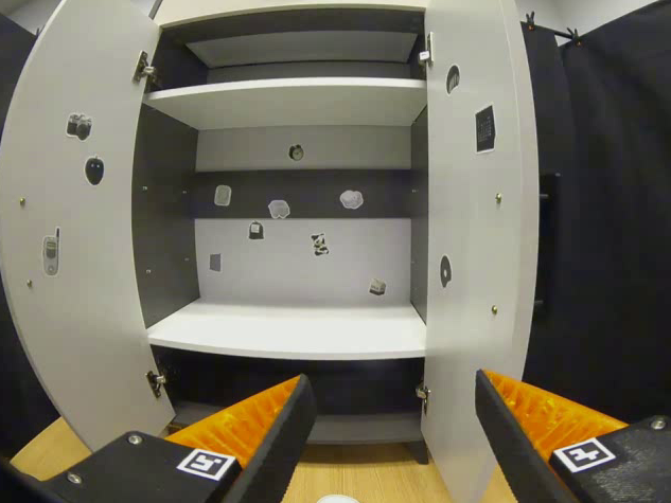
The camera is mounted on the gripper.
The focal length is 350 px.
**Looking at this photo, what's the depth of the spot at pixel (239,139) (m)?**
0.735

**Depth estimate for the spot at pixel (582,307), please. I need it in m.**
0.873

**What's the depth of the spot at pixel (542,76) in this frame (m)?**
0.834

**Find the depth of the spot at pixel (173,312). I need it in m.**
0.642

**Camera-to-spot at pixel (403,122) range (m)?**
0.688

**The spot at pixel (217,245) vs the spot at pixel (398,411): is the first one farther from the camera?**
yes

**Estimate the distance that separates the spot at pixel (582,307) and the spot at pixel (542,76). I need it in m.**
0.912

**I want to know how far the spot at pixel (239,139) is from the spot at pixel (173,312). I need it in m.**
0.467

